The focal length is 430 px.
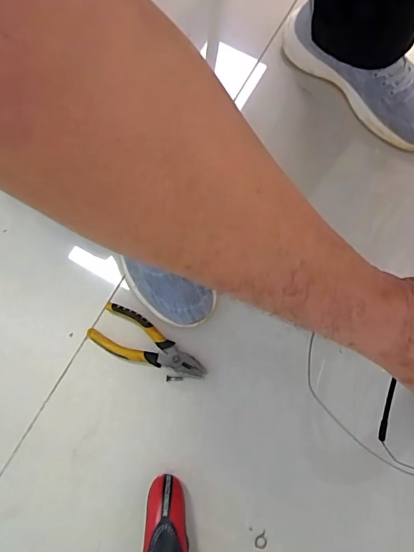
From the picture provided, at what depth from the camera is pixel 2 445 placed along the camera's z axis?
55.0 cm

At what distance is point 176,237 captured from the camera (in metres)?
0.163

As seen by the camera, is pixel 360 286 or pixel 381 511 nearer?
pixel 360 286

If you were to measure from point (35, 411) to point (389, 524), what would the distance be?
0.465 meters

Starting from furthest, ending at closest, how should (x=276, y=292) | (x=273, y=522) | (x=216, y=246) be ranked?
(x=273, y=522) → (x=276, y=292) → (x=216, y=246)

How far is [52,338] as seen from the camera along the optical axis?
22.94 inches

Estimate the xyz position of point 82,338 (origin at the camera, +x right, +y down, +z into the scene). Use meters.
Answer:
(-0.168, 0.085, 0.579)

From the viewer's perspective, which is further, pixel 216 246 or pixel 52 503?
pixel 52 503

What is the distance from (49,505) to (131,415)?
146 mm

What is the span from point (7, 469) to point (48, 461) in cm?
5.2

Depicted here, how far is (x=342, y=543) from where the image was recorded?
0.516 m

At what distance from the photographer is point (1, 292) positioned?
60.3cm

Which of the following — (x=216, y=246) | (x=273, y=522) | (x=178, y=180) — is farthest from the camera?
(x=273, y=522)

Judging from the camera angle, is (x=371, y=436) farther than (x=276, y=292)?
Yes

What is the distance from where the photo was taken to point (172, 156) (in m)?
0.145

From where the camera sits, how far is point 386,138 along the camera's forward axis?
632 millimetres

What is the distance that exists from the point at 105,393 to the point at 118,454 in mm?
79

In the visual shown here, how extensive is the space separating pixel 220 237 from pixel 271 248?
0.085 ft

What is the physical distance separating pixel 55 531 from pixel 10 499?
0.069 m

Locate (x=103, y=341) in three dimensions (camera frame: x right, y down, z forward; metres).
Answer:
(-0.136, 0.086, 0.562)

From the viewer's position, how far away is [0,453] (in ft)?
1.797

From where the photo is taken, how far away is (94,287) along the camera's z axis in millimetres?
593

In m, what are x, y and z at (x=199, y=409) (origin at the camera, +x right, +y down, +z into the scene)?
(-0.010, 0.173, 0.552)
